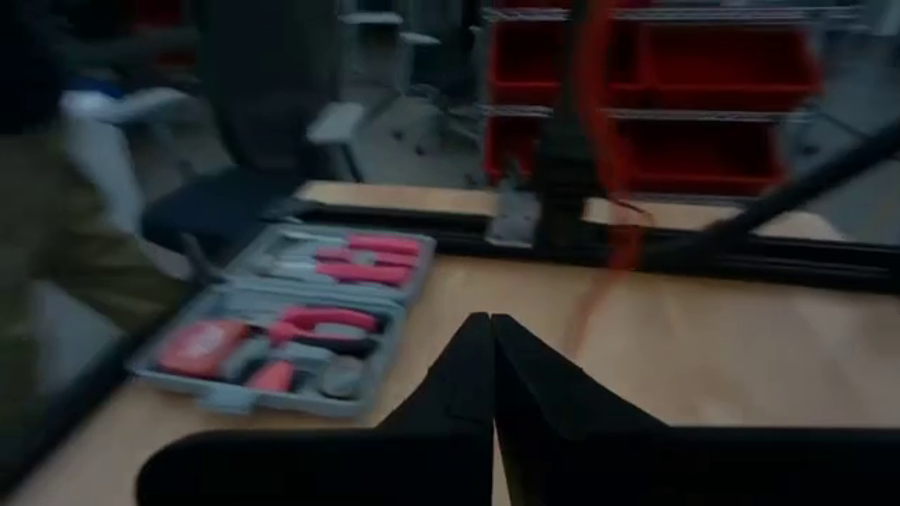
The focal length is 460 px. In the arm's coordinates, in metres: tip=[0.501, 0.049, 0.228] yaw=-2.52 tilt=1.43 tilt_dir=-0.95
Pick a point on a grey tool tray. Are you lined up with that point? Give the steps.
Grey tool tray: at (303, 363)
Spot straight below the gripper: below the picture
Offset right in the picture ≈ -0.138 m
Offset up in the picture ≈ 0.206 m
Picture right, in the arm's axes = (cos(yaw), sin(yaw)) = (cos(-2.52), sin(-2.52)) = (-0.813, -0.582)
Picture up, in the arm's axes = (-sin(yaw), cos(yaw)) = (0.582, -0.813)
Move = offset right · picture right + offset up · picture up = -0.138 · (-0.813, -0.582) + 0.206 · (0.582, -0.813) = (0.232, -0.087) m
Goal = tip + move = (0.501, 0.049) + (0.232, -0.087) = (0.733, -0.038) m
Length of the move = √(0.232² + (-0.087)²) = 0.248 m
Lined up (within 0.02 m)? 0.248 ≥ 0.02, so no
